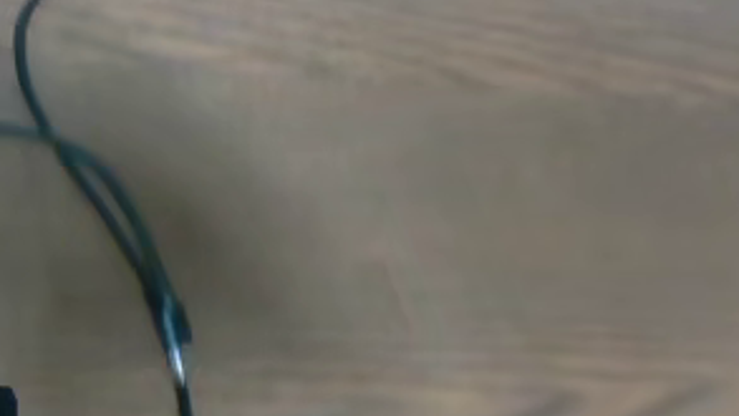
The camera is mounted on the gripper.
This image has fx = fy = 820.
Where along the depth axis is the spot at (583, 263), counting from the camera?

44.7 cm

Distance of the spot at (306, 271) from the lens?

39.9 cm

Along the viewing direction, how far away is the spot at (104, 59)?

41.6 cm

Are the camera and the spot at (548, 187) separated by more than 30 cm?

yes

